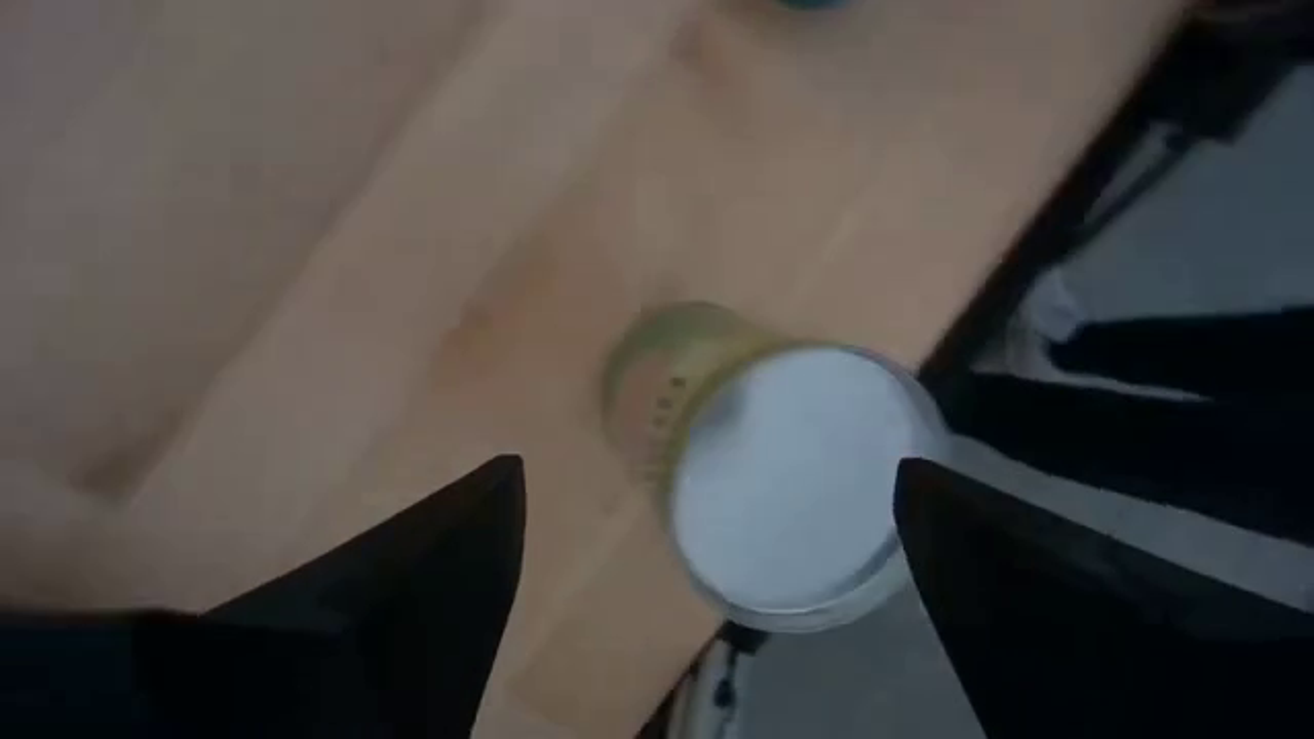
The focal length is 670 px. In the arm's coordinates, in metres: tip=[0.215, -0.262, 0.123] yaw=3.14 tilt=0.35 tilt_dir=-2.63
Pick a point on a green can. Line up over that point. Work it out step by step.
Green can: at (770, 483)
Where the gripper would land: (579, 366)
Gap right in the image ≈ 0.026 m
Gap up in the image ≈ -0.013 m
Image right, in the arm's axes = (cos(yaw), sin(yaw)) = (cos(3.14), sin(3.14)) = (-1.000, 0.002)
Image up, in the arm's axes = (-sin(yaw), cos(yaw)) = (-0.002, -1.000)
Move = gap right · image right + gap up · image up = 0.026 · (-1.000, 0.002) + (-0.013) · (-0.002, -1.000) = (-0.026, 0.013) m
Goal = tip + move = (0.215, -0.262) + (-0.026, 0.013) = (0.189, -0.249) m
Length of the move = √((-0.026)² + 0.013²) = 0.029 m
Lined up already (within 0.02 m)? 0.029 ≥ 0.02, so no
